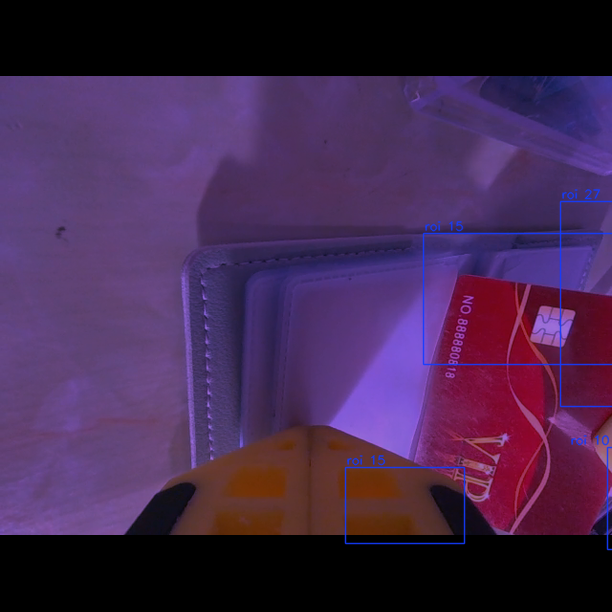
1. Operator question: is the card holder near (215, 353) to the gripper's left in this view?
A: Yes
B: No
A
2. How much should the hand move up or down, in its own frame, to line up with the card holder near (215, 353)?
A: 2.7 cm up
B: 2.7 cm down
A
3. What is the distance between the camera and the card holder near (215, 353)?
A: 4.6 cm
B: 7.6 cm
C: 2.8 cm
B
